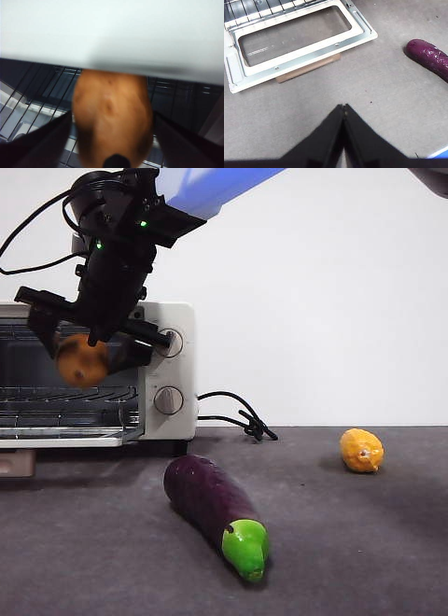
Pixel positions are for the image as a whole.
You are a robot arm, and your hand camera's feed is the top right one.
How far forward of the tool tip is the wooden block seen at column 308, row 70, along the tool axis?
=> Roughly 34.8cm.
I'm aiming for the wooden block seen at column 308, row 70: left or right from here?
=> Left.
